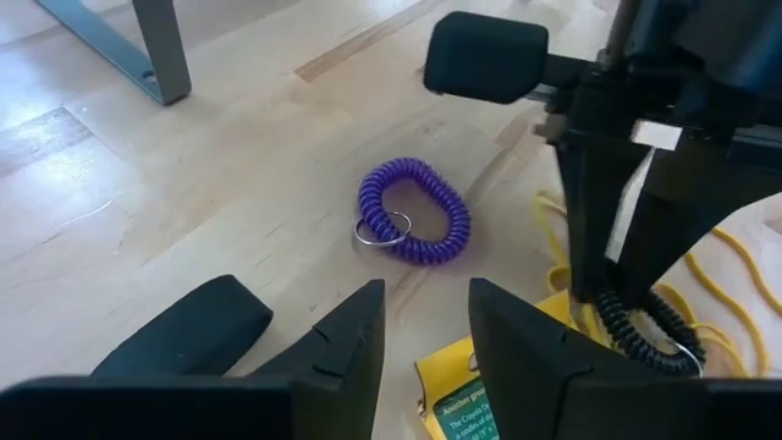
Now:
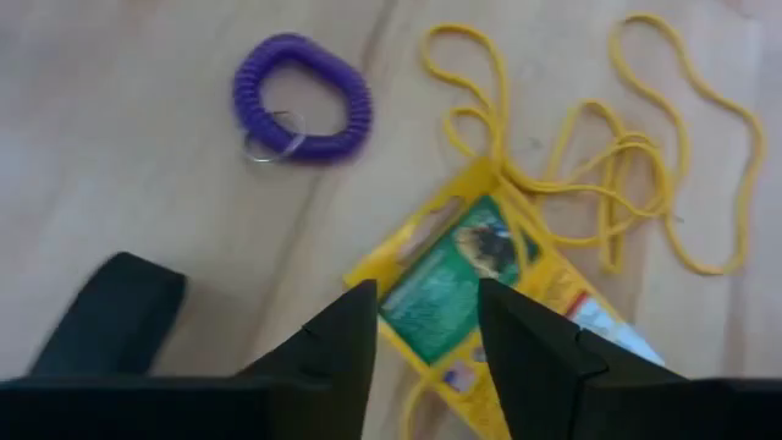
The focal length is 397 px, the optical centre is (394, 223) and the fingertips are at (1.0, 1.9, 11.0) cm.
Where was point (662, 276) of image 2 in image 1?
out of view
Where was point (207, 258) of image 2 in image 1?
[294, 307]
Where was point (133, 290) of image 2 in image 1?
[229, 306]
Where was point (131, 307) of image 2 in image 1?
[221, 320]
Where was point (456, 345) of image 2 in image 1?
out of view
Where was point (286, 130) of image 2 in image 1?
[393, 225]
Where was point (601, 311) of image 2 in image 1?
out of view
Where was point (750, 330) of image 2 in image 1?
out of view
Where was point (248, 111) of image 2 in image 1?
[367, 204]
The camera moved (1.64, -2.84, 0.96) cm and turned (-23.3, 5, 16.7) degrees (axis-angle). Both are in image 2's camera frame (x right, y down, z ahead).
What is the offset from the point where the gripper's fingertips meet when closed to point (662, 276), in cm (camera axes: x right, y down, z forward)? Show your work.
Same point in image 1: out of view, so can't triangulate
Depth by eye ≈ 17.0 cm
Right of the camera = (x − centre x) × depth ÷ focal length = (662 − 394) × 17.0 ÷ 397 = 11.5 cm
Down from the camera = (y − centre y) × depth ÷ focal length = (276 − 223) × 17.0 ÷ 397 = 2.3 cm
From the fingertips = (right, down, depth) − fingertips = (11.5, 2.3, 17.0) − (1.0, 1.9, 11.0) = (10.5, 0.4, 6.0) cm
If I closed now, would that point be between the fingertips? no
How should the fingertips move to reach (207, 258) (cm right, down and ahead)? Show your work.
Same point in image 1: (294, 307)
Lens distortion: small
Without the rotation = (294, 307) rotated by (23.3, -5, -16.7) degrees = (264, 176)
Disparity in y = 176 − 258 = -82 px
Pixels from centre = 176 − 223 = -47 px
Depth = (focal length × move down − pixels from centre × move ahead) ÷ disparity = (397 × (-2.84) − (-47) × 0.96) ÷ (-82) = (-1127.48 − (-45.12)) ÷ (-82) = -1082.36 ÷ (-82) = 13.2 cm
Right of the camera = (x − centre x) × depth ÷ focal length = (207 − 394) × 13.2 ÷ 397 = -6.2 cm
Down from the camera = (y − centre y) × depth ÷ focal length = (258 − 223) × 13.2 ÷ 397 = 1.2 cm
From the fingertips = (right, down, depth) − fingertips = (-6.2, 1.2, 13.2) − (1.0, 1.9, 11.0) = (-7.2, -0.7, 2.2) cm
If I closed now, would that point be between the fingertips? no
